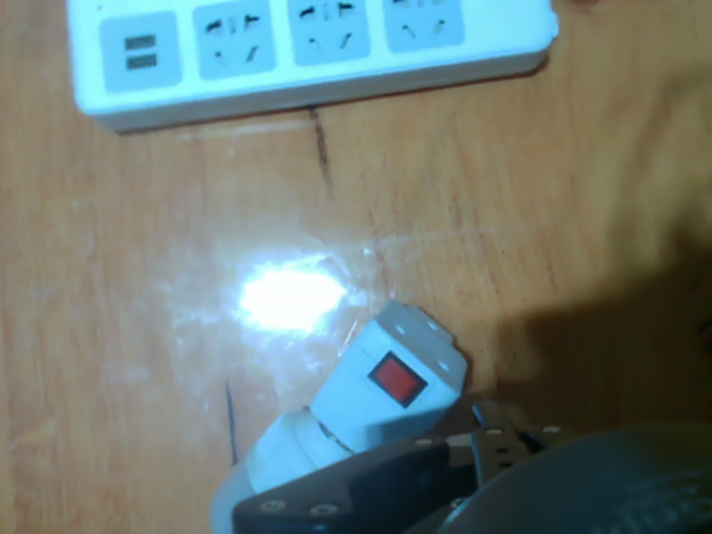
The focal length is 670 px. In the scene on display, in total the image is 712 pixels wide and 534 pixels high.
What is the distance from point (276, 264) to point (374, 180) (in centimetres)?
6.3

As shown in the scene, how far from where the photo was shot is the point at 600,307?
1.033 ft

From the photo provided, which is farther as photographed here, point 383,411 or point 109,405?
point 109,405

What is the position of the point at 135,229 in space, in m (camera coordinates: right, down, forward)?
(-0.106, -0.018, 0.329)

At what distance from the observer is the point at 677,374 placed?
0.310m

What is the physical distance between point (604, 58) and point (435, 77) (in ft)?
0.285

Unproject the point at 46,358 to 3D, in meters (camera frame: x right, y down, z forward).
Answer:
(-0.146, 0.043, 0.325)

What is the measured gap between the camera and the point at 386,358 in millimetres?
241

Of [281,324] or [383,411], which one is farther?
[281,324]

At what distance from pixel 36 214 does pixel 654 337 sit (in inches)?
11.86

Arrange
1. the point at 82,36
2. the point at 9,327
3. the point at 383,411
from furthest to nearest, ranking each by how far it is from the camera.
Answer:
the point at 9,327 > the point at 82,36 > the point at 383,411

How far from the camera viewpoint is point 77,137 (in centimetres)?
33.4

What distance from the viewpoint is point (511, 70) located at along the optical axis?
1.029 ft

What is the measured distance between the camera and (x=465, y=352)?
0.316m

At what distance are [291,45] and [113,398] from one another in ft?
0.599

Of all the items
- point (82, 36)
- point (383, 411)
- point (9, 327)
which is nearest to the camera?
point (383, 411)

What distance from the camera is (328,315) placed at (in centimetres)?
32.1

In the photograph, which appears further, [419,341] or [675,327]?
[675,327]

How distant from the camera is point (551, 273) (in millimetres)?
317

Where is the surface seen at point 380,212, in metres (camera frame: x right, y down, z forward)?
(0.012, -0.026, 0.324)

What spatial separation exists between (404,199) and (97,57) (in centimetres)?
15.1

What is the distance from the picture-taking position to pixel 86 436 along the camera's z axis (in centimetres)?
32.1

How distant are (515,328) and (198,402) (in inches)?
6.07
